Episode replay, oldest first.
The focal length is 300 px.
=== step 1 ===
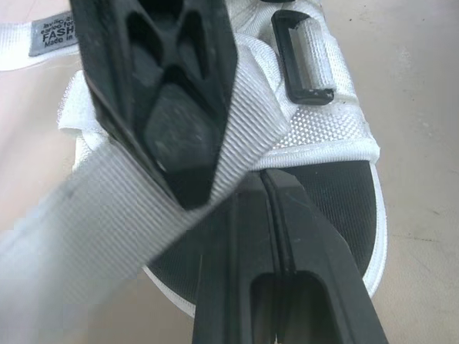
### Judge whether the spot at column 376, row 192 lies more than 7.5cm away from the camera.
Yes.

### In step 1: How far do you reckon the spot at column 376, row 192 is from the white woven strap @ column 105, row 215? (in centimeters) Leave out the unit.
8.3

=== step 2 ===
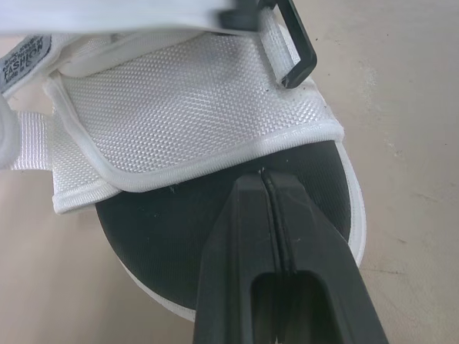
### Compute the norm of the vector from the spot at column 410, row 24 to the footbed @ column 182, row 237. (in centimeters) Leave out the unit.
14.5

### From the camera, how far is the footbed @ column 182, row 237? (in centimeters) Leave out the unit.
10.2

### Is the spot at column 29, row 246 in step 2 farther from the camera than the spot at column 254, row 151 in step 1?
Yes.

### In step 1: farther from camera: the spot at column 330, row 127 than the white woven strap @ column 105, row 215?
Yes.

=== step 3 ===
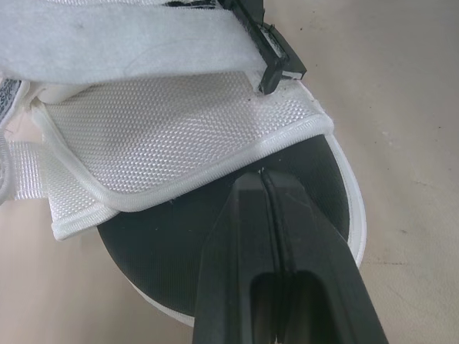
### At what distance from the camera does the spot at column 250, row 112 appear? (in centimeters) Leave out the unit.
10.1

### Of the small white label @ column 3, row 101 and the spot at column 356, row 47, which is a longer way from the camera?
spot at column 356, row 47

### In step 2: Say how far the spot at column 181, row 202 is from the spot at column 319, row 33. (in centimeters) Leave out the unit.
12.2

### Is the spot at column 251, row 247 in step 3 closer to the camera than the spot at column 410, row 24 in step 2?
Yes.

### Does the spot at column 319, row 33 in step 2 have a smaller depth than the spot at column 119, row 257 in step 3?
No.

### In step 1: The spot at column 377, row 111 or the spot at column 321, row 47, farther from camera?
spot at column 377, row 111

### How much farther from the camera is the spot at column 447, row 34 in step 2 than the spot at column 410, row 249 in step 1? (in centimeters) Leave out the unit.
3.3

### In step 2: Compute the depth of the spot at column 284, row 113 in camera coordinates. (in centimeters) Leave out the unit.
9.8

